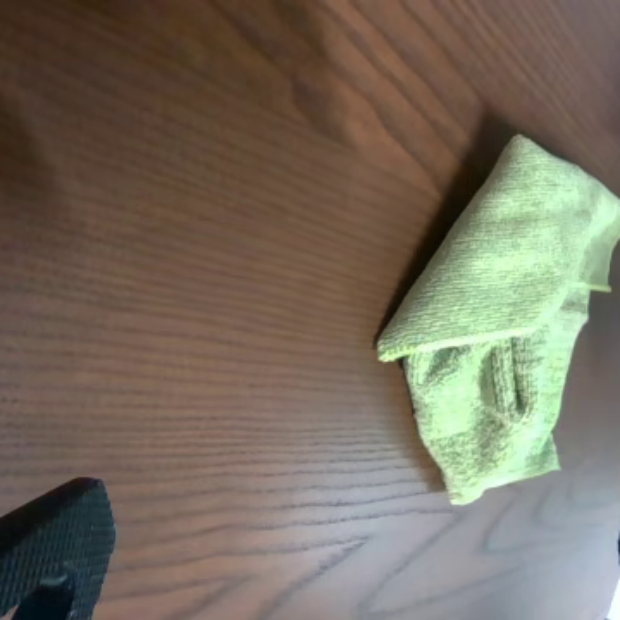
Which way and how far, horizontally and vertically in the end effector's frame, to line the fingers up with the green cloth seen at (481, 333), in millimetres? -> You'd move 60 millimetres to the right and 59 millimetres down.
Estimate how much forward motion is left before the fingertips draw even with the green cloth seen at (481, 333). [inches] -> Something like 6.8 inches.
